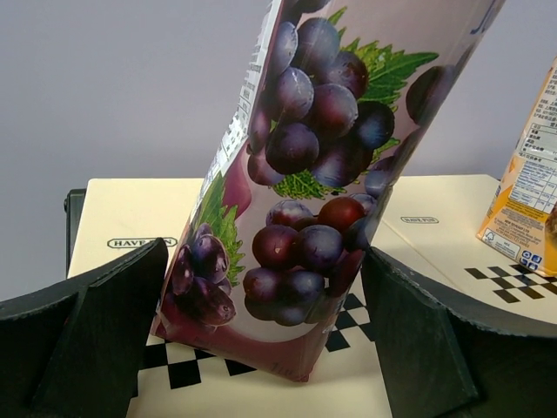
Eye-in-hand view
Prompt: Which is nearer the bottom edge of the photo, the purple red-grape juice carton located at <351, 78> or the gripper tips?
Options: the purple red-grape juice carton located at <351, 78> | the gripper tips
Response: the gripper tips

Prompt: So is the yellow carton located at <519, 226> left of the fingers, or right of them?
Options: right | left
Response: right

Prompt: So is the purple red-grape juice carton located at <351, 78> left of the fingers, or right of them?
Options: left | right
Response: right

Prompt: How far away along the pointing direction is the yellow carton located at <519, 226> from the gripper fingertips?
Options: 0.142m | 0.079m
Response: 0.079m

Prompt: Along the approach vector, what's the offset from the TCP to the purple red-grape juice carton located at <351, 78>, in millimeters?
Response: 10mm

